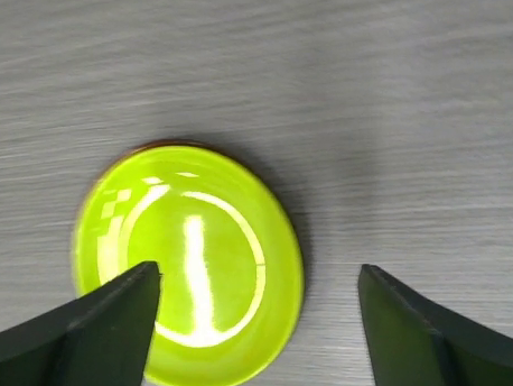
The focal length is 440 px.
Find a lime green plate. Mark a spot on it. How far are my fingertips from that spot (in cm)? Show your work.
Where the fingertips would meet: at (256, 271), depth: about 14.9 cm
Lime green plate: at (179, 207), depth: about 27.2 cm
Ahead = object depth - fingertip depth = 27.2 - 14.9 = 12.3 cm
Right of the fingertips: about -5.0 cm
Down from the fingertips: about -2.5 cm
Straight-line distance = sqrt(ahead^2 + right^2 + down^2) = sqrt(12.3^2 + (-5.0)^2 + (-2.5)^2) = 13.5 cm
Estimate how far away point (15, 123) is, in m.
0.315
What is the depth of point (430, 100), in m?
0.232
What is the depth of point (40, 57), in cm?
30.1
